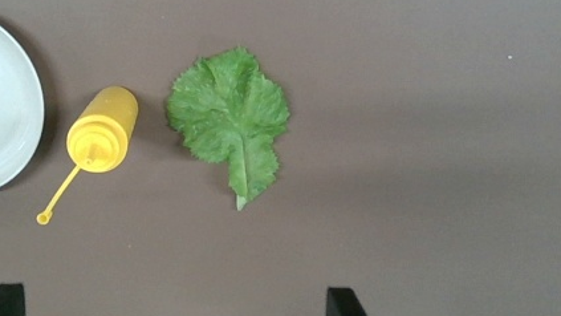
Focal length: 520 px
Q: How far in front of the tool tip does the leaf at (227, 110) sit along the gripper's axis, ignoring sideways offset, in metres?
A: 0.353 metres
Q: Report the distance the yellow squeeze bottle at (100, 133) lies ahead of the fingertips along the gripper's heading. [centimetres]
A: 23.7 centimetres
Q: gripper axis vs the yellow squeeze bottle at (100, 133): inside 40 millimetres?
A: No
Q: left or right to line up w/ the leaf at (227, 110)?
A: Right
